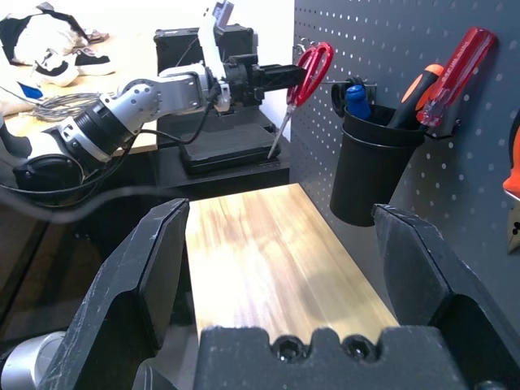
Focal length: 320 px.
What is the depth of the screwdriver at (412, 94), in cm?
29.1
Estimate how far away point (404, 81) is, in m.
0.379
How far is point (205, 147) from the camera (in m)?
1.101
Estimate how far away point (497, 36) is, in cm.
26.5
